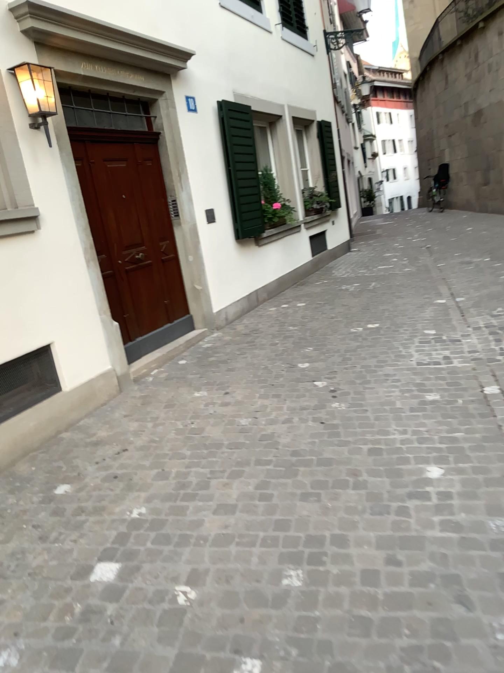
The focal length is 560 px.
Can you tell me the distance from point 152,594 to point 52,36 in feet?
12.1

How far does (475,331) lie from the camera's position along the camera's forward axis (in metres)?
4.82

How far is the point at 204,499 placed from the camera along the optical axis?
2754 mm

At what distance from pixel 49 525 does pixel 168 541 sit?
0.67 m

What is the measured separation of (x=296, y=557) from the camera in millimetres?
2252

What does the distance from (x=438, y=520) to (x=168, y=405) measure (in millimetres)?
2256

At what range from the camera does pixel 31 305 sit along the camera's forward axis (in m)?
3.72

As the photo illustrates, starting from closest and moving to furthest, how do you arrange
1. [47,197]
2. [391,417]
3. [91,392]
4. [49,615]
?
1. [49,615]
2. [391,417]
3. [47,197]
4. [91,392]

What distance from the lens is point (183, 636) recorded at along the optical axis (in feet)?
6.35

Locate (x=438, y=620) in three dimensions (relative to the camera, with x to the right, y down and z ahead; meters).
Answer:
(0.61, 0.95, 1.86)

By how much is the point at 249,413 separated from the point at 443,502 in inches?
61.5

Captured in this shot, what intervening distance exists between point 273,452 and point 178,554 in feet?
3.07

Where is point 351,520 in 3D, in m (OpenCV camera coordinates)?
(0.43, 0.81, 2.44)

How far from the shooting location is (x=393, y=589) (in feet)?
6.62

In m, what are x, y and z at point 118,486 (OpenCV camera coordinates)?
(-0.72, 0.81, 3.00)

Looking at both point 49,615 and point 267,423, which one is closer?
point 49,615

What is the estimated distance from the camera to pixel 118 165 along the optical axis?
16.1ft

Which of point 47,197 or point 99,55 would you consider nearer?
point 47,197

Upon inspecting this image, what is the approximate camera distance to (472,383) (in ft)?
12.2

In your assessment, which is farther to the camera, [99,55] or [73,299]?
[99,55]

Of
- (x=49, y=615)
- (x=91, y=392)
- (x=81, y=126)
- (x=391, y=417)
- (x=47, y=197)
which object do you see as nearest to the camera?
(x=49, y=615)

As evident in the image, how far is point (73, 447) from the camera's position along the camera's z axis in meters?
3.59

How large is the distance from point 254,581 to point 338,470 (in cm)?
87
